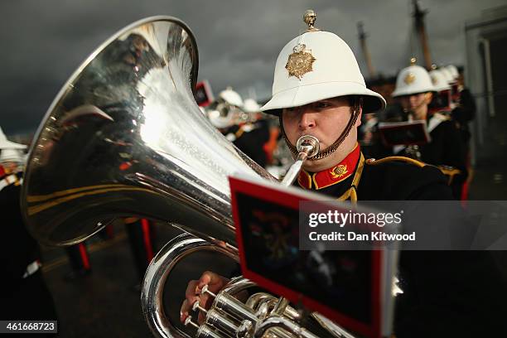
Physically, the gold shoulder epaulette at pixel x=395, y=158 is about 15.2 cm in length.
The real width of the white pith helmet at pixel x=318, y=72 is roughly 26.7 cm.
The helmet badge at pixel x=300, y=61 is roughly 6.1 cm across.
